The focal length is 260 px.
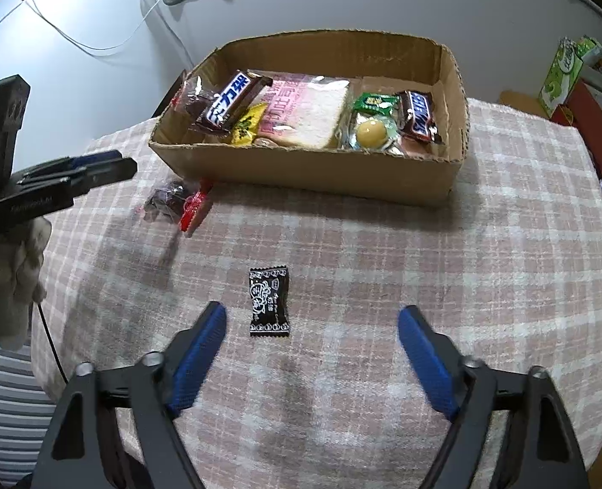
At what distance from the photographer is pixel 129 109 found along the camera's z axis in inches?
18.68

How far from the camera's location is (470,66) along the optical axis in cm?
47.2

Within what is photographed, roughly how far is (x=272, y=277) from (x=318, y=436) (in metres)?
0.121

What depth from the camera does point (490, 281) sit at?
0.153 meters

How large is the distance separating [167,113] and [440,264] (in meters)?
0.272

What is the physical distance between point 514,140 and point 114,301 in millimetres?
444

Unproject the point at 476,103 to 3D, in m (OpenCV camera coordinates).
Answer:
(0.190, -0.153, 0.208)

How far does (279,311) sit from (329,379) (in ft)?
0.190

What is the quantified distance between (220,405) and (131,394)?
5.26 inches

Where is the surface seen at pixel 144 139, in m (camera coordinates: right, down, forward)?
(-0.223, -0.146, 0.300)

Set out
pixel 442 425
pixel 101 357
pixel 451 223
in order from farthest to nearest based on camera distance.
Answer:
pixel 101 357
pixel 451 223
pixel 442 425

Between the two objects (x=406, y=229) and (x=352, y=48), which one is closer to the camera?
(x=406, y=229)

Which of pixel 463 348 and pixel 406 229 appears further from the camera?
pixel 406 229

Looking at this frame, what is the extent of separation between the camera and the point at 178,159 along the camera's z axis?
19.9cm

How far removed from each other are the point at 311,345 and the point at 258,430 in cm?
7.7

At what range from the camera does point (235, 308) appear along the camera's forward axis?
0.189m

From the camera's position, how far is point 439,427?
12.5 cm

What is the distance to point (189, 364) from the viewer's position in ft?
0.242

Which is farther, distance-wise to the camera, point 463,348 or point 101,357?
point 101,357

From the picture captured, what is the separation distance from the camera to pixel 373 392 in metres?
0.147

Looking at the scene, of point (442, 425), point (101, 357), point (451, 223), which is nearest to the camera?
point (442, 425)

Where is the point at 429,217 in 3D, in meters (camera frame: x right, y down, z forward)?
(0.097, -0.020, 0.182)

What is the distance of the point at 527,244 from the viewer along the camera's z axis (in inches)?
6.02
